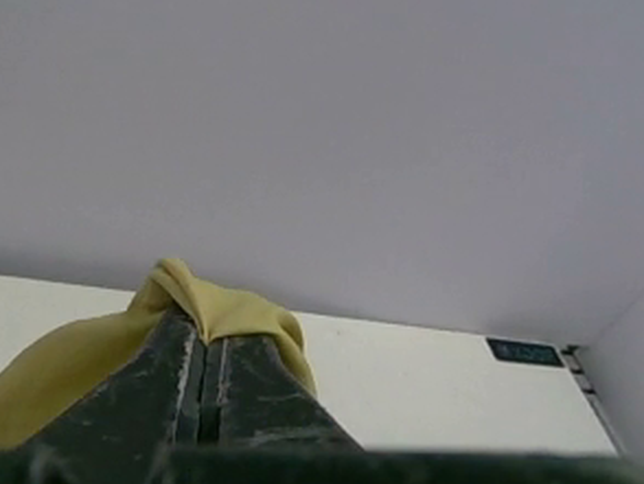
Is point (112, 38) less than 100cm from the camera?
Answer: yep
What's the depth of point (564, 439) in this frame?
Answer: 94.8cm
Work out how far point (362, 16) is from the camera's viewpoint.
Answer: 66.2cm
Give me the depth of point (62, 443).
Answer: 8.3cm
